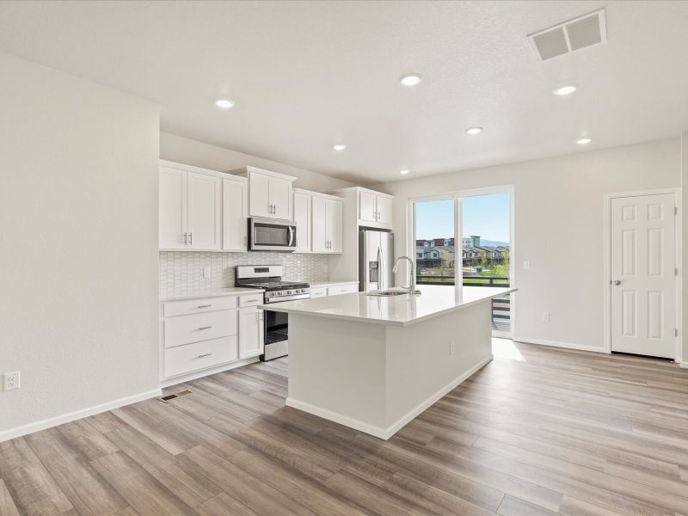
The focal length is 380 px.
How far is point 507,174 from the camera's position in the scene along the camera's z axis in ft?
17.8

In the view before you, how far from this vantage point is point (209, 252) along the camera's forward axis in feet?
14.1

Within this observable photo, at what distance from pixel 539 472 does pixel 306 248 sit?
3846 millimetres

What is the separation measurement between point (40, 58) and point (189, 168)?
1.44 meters

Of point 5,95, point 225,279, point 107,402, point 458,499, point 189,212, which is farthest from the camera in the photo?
point 225,279

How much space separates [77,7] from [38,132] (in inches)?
40.9

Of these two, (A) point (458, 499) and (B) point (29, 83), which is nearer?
(A) point (458, 499)

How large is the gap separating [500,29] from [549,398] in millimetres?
2832

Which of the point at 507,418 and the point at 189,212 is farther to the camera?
the point at 189,212

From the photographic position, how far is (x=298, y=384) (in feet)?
9.85

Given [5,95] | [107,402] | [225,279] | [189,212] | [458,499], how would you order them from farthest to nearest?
[225,279], [189,212], [107,402], [5,95], [458,499]

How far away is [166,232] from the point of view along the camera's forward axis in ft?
11.9

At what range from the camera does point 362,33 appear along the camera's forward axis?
224cm

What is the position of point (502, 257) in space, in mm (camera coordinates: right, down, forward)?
(2350, -6, 5578)

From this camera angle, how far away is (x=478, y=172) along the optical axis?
5.67 meters

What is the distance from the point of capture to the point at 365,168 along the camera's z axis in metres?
5.65

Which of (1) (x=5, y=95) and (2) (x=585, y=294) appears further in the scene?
(2) (x=585, y=294)

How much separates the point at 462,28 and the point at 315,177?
154 inches

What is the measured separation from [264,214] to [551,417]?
3.53 m

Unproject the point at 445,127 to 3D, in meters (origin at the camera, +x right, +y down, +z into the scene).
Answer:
(1.05, -1.34, 3.87)

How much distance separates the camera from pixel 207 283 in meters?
4.32

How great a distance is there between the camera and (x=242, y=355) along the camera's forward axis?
4121 millimetres

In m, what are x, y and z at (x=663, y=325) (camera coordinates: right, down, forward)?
(3.74, 0.79, 4.41)
